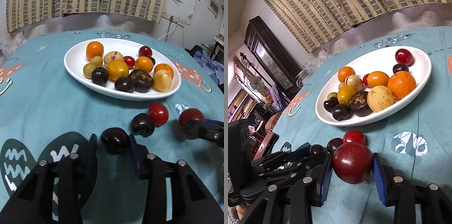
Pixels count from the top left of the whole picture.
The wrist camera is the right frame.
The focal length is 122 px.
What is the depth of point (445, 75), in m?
0.153
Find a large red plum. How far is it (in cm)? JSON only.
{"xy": [352, 163], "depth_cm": 10.3}
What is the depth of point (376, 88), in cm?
15.2
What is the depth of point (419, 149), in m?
0.121
